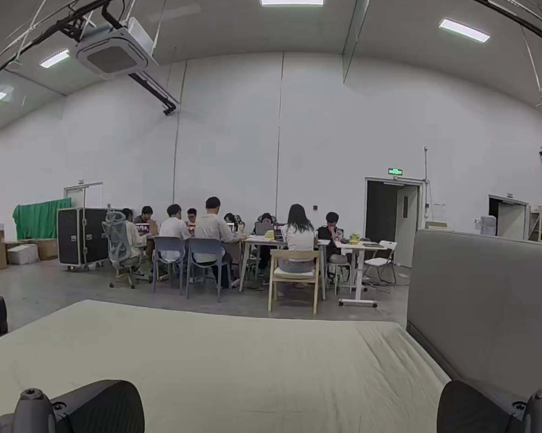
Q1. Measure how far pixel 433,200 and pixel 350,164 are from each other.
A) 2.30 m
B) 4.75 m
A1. A

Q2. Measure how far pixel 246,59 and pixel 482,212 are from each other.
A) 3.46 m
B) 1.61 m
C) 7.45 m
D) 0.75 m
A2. C

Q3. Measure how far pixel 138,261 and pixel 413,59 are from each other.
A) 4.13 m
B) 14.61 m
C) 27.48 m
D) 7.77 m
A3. D

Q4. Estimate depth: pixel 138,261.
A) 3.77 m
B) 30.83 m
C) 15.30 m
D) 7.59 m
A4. A

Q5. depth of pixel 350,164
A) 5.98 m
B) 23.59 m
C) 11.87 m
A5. A

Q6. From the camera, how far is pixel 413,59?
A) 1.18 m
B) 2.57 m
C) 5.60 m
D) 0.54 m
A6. C

